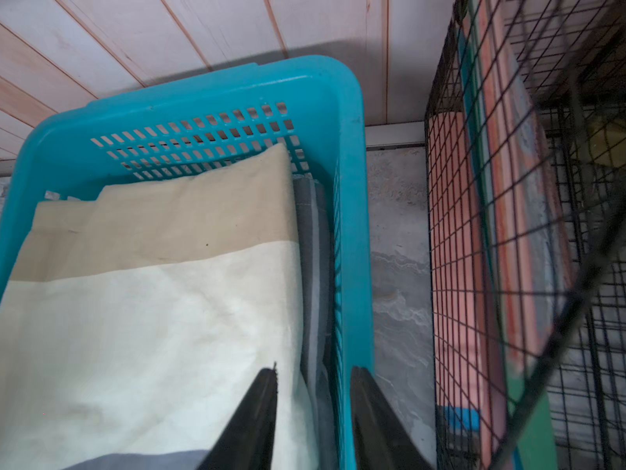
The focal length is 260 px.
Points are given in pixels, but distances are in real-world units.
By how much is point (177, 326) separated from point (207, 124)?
0.420ft

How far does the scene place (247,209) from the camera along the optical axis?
0.176 metres

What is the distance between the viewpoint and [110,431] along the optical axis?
16.7 centimetres

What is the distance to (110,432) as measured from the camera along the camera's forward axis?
0.547 feet

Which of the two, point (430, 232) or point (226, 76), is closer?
point (226, 76)

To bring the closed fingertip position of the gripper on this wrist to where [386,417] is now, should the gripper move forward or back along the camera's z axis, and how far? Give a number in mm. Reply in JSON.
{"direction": "back", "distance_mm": 27}

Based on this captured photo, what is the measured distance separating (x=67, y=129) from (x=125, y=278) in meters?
0.114

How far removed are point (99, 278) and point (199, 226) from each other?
0.252 feet

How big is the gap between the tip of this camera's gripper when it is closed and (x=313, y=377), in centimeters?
6.1

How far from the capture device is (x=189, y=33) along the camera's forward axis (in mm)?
212

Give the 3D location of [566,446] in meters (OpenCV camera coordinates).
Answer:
(0.160, 0.124, 0.162)

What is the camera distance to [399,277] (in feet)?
0.698

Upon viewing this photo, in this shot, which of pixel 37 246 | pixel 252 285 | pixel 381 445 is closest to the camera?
pixel 381 445

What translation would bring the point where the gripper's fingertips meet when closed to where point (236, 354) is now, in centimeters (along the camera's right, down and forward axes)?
(-4.8, 1.5, 5.9)

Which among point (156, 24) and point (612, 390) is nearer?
point (612, 390)

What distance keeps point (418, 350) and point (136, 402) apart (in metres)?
0.193

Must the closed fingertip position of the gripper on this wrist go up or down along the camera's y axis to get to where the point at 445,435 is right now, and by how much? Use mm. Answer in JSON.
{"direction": "down", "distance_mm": 77}

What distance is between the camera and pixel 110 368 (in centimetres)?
17.3

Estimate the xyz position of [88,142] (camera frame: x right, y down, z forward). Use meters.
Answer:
(-0.174, -0.067, 0.208)

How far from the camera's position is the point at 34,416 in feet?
0.554

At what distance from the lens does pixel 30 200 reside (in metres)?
0.199

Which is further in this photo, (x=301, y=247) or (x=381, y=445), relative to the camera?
(x=301, y=247)

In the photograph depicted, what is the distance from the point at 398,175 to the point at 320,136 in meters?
0.089

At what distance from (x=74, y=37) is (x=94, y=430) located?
0.284 meters

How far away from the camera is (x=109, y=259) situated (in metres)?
0.190

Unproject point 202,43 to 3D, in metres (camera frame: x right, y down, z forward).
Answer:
(-0.091, -0.147, 0.218)

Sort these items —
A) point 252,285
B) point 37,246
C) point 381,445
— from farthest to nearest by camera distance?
point 37,246 > point 252,285 > point 381,445
